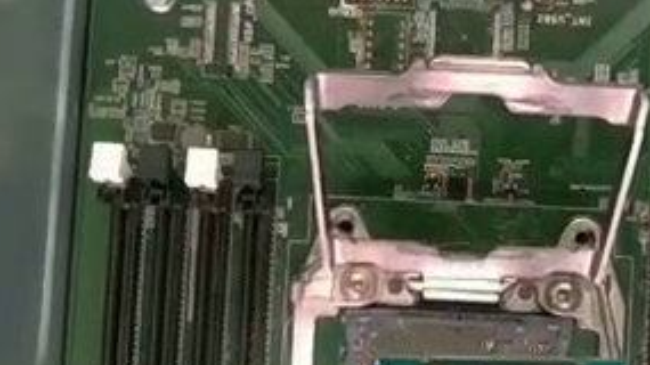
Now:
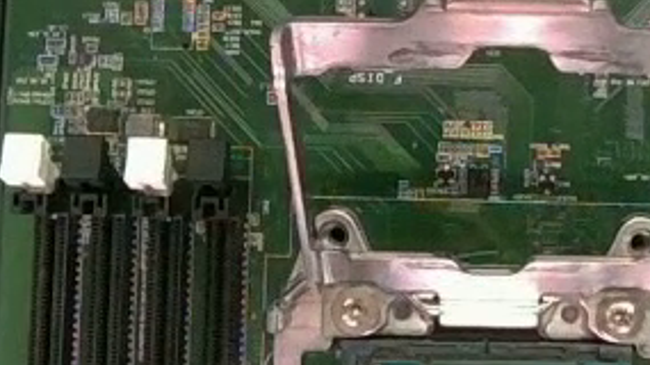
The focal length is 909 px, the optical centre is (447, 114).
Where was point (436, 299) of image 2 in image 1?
[421, 278]
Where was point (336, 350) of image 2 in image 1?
[342, 316]
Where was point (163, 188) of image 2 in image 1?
[213, 187]
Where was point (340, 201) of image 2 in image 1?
[349, 200]
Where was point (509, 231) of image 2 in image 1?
[480, 226]
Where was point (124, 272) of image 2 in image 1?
[178, 251]
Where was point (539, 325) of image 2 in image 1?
[500, 300]
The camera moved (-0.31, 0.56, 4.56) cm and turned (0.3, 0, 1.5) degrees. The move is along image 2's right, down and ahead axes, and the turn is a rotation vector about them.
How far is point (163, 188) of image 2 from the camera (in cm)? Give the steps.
Match in image 1: (213, 187)
Lens distortion: small
With the camera's turn undone = (213, 187) rotated by (-0.3, 0, -1.5) degrees = (215, 198)
Shift in x = 215 - 163 = 52 px
Pixels from centre = 215 - 447 = -232 px
Depth = (focal length * move right - pixels from centre * move ahead) / shift = (909 * (-0.31) - (-232) * 4.56) / 52 = (-281.79 - (-1057.92)) / 52 = 776.13 / 52 = 14.9 cm
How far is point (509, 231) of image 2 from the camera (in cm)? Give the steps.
Match in image 1: (480, 226)
Lens distortion: small
With the camera's turn undone = (480, 226) rotated by (-0.3, 0, -1.5) degrees = (483, 230)
Shift in x = 483 - 509 = -26 px
Pixels from centre = 483 - 447 = 36 px
Depth = (focal length * move right - pixels from centre * move ahead) / shift = (909 * (-0.31) - 36 * 4.56) / (-26) = (-281.79 - 164.16) / (-26) = -445.95 / (-26) = 17.2 cm
